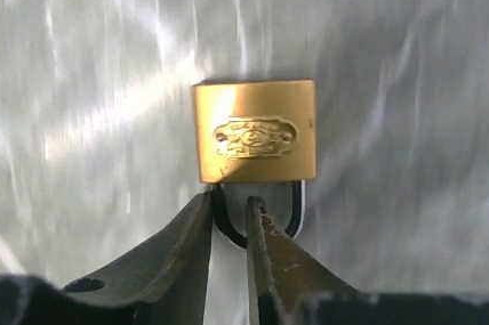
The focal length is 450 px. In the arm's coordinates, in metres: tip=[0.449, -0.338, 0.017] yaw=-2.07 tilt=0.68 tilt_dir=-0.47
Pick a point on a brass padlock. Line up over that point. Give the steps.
Brass padlock: pixel (255, 127)
Where the gripper would land: (230, 202)
Error right in the image ≈ 0.008 m
Error up in the image ≈ 0.028 m
Image right, in the arm's axes = (cos(yaw), sin(yaw)) = (cos(-2.07), sin(-2.07)) = (-0.479, -0.878)
Image up, in the arm's axes = (-sin(yaw), cos(yaw)) = (0.878, -0.479)
Move = error right · image right + error up · image up = 0.008 · (-0.479, -0.878) + 0.028 · (0.878, -0.479) = (0.021, -0.020) m
Goal = tip + move = (0.449, -0.338) + (0.021, -0.020) = (0.470, -0.358) m
Distance to move = √(0.021² + (-0.020)²) = 0.029 m
Lined up already (within 0.02 m)? 0.029 ≥ 0.02, so no
